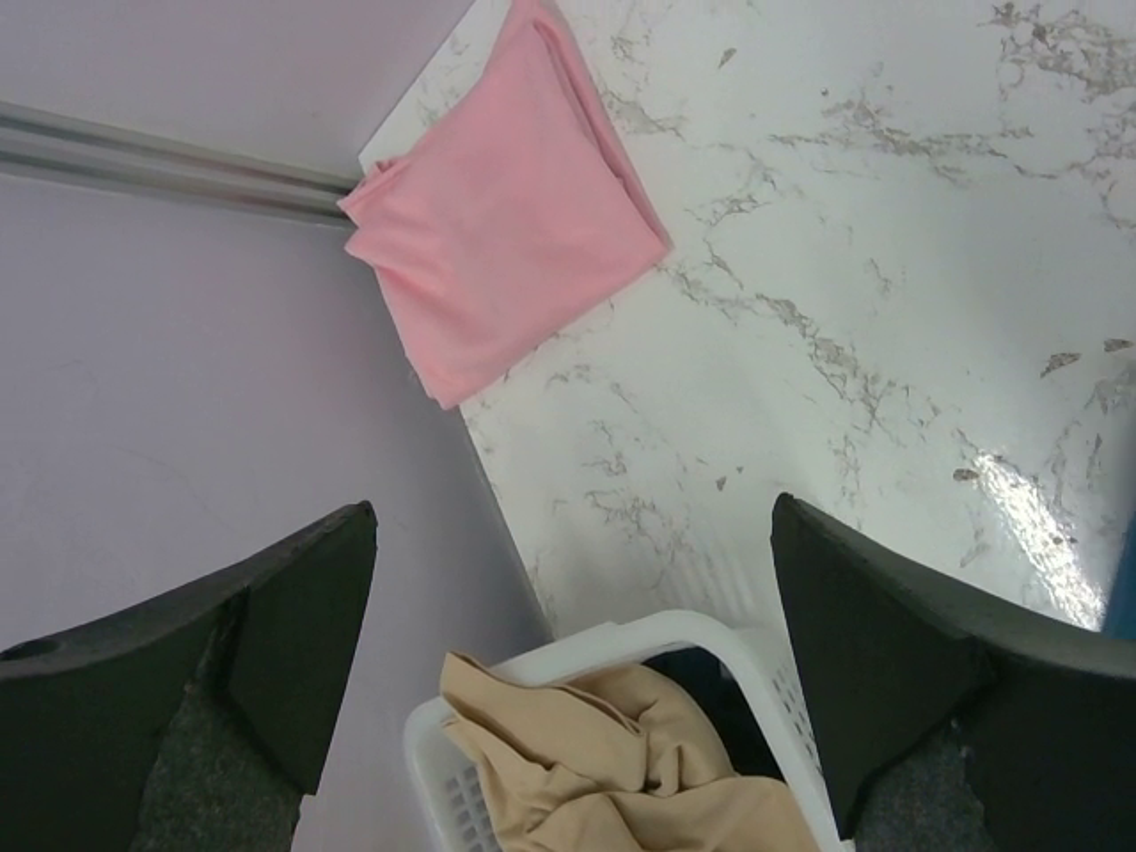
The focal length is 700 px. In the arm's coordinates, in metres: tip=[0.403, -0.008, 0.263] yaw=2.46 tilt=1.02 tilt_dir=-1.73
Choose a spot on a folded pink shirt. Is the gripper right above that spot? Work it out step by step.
Folded pink shirt: at (506, 213)
Spot straight below the gripper: (894, 444)
Gap right in the image ≈ -0.229 m
Gap up in the image ≈ 0.143 m
Image right, in the arm's axes = (cos(yaw), sin(yaw)) = (cos(2.46), sin(2.46)) = (-0.777, 0.630)
Image up, in the arm's axes = (-sin(yaw), cos(yaw)) = (-0.630, -0.777)
Move = gap right × image right + gap up × image up = -0.229 × (-0.777, 0.630) + 0.143 × (-0.630, -0.777) = (0.088, -0.255) m
New position = tip + move = (0.403, -0.008) + (0.088, -0.255) = (0.491, -0.263) m
Distance to move = √(0.088² + (-0.255)²) = 0.270 m
Lined up (within 0.02 m)? 0.270 ≥ 0.02, so no
